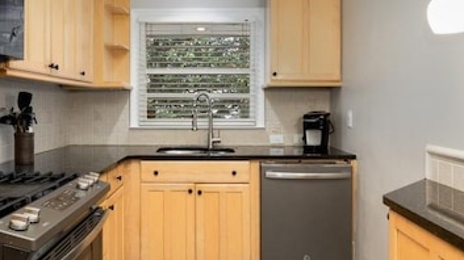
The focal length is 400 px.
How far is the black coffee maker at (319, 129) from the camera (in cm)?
325.0
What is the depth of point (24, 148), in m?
2.324
